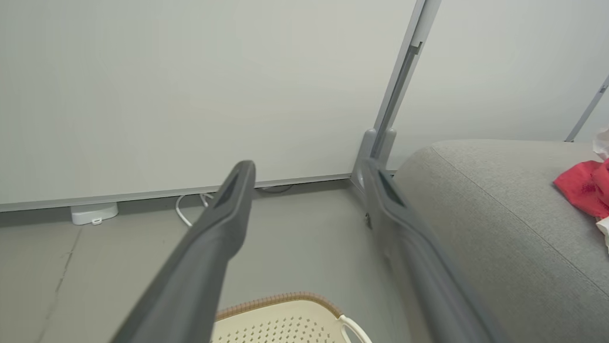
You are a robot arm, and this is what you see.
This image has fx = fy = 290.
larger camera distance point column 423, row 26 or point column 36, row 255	Point column 423, row 26
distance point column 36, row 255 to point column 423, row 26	101.7cm
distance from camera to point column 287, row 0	54.7cm
